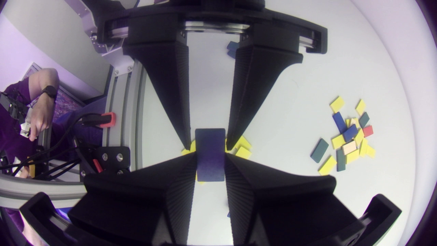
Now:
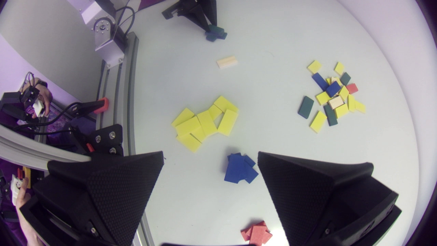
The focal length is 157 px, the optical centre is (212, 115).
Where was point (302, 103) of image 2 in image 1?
[317, 145]
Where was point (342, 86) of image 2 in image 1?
[359, 129]
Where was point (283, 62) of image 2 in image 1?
[307, 95]
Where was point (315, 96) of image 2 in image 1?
[331, 139]
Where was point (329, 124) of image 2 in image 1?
[337, 170]
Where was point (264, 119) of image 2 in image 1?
[276, 160]
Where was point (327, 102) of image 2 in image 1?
[341, 147]
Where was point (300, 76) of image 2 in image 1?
[321, 114]
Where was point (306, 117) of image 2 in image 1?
[318, 161]
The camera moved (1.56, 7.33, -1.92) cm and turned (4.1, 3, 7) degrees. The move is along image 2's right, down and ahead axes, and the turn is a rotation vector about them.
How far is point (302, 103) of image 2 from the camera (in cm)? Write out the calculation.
In image 1: (317, 145)
Lens distortion: too large to triangulate
Estimated depth ≈ 25.8 cm
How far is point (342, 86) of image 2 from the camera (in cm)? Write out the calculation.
In image 1: (359, 129)
Lens distortion: too large to triangulate
Estimated depth ≈ 25.3 cm
